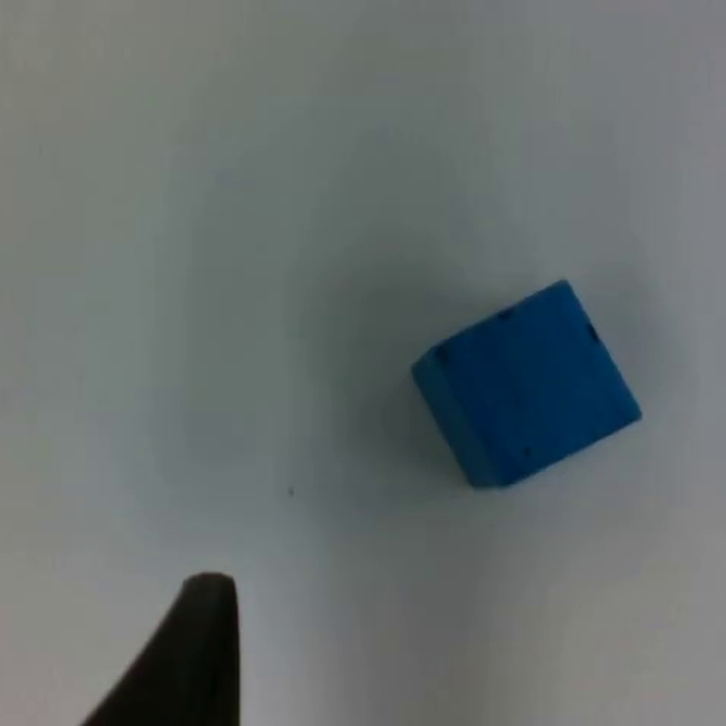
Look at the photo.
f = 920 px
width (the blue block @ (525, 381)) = 0.06 m
